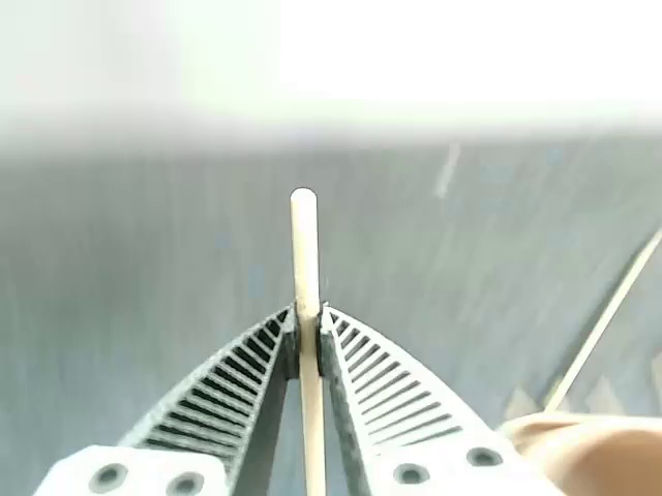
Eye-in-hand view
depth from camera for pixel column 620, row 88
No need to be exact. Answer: about 38 cm
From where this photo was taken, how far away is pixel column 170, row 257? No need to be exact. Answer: about 38 cm
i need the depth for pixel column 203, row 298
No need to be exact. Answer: about 37 cm
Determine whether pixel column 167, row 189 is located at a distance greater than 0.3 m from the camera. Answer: yes
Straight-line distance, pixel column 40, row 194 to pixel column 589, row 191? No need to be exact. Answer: about 47 cm
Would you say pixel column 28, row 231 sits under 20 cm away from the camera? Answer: no
